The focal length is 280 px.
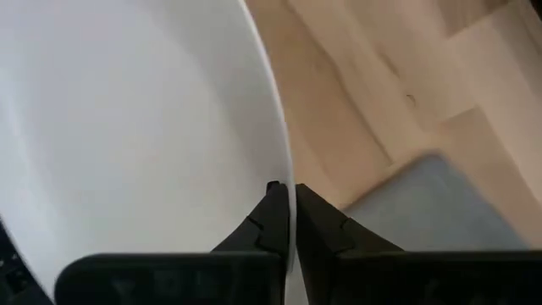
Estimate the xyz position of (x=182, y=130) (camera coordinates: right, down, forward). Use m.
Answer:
(-0.044, -0.011, 0.139)

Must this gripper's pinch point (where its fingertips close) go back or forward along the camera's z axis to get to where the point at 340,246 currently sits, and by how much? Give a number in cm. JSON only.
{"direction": "back", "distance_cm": 4.7}

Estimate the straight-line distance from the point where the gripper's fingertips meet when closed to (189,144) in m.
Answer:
0.064

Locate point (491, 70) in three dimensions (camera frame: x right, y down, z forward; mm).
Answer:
(162, -60, 200)

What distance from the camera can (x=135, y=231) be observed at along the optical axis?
0.165 meters

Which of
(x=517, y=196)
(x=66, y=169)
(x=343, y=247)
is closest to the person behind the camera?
(x=343, y=247)

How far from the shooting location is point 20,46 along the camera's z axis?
0.155 metres

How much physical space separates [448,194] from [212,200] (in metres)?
0.196

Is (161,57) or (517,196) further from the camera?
(517,196)

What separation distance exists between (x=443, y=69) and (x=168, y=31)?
199 mm

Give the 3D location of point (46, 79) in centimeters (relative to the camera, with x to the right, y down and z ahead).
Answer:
(-13.2, -4.3, 16.1)

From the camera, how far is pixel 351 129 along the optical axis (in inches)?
9.64

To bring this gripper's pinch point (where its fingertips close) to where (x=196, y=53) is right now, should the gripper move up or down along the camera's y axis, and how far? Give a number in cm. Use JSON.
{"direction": "up", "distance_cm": 6.2}

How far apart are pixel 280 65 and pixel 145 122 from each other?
0.147 meters

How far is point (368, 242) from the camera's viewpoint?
0.207 feet

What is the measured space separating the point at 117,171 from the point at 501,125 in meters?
0.269

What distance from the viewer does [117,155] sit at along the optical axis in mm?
160

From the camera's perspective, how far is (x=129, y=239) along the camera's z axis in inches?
6.56

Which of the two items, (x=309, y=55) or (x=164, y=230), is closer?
(x=164, y=230)

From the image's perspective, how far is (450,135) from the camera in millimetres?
218

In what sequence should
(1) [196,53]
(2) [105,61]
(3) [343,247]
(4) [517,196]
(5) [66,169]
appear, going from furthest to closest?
(4) [517,196] > (5) [66,169] > (2) [105,61] > (1) [196,53] > (3) [343,247]

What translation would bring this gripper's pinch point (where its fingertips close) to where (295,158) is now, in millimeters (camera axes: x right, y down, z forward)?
(14, -12, 161)

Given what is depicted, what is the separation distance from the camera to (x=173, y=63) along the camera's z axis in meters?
0.130

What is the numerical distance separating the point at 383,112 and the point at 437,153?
5.5cm

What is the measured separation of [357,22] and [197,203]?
0.624 ft

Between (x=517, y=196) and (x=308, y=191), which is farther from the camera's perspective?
(x=517, y=196)

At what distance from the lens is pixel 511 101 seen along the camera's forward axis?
200 mm
